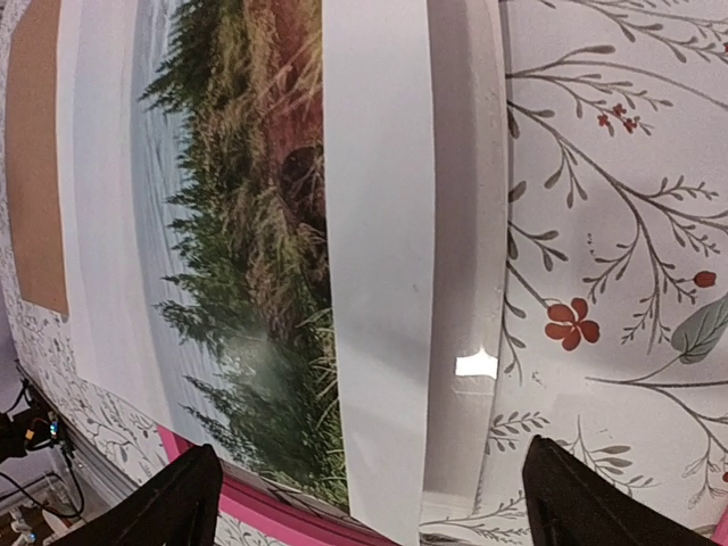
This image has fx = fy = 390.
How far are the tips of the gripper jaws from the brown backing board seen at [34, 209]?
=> ~17.2 in
